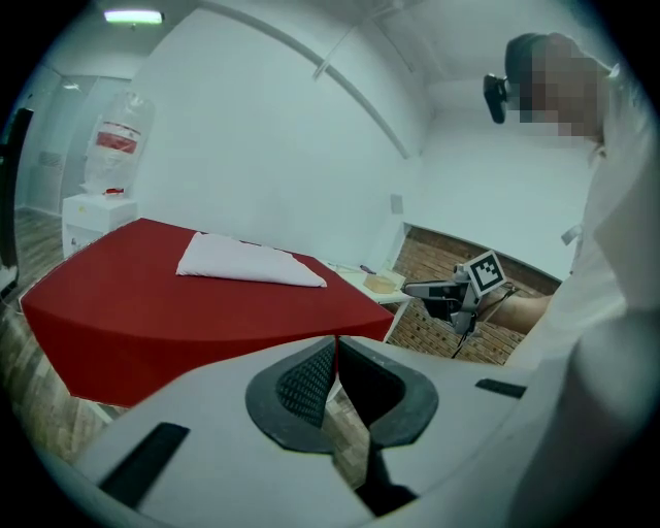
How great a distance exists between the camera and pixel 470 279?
0.734 feet

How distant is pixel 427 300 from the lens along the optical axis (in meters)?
0.29

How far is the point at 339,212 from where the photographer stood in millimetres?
1260

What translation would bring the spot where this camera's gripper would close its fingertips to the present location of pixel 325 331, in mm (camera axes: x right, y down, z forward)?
(-30, 143, 298)

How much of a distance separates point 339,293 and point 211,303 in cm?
52.1

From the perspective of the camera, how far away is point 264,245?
3.245 ft

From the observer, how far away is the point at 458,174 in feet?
3.90

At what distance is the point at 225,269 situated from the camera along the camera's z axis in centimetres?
44.3

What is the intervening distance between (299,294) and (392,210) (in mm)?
1509

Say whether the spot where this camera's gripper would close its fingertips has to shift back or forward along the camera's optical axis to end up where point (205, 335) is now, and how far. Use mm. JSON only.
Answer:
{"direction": "forward", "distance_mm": 114}

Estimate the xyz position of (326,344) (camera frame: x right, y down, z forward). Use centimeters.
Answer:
(-0.4, 5.5, 9.4)

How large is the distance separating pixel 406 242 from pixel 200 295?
184.3cm

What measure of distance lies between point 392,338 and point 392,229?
124.3 centimetres

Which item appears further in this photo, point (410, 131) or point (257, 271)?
point (410, 131)

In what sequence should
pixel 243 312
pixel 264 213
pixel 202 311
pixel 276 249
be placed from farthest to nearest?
1. pixel 276 249
2. pixel 264 213
3. pixel 243 312
4. pixel 202 311

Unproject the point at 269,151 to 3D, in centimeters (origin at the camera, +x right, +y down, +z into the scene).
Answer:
(-38.0, -65.8, 78.1)

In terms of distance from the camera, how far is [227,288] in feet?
1.28

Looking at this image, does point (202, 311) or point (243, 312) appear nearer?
point (202, 311)

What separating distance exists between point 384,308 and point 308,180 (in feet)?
3.08

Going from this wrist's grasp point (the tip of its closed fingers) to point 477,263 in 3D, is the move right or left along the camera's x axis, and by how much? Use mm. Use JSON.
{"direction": "right", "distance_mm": 251}

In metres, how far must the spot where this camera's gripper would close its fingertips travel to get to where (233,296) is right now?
0.39

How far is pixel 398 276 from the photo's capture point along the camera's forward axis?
1151 millimetres

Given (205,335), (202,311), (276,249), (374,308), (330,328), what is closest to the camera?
(205,335)

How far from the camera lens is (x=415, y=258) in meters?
1.60

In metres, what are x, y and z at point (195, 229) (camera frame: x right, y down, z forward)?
(-0.778, -0.177, 0.702)

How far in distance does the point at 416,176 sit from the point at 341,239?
43.70 inches
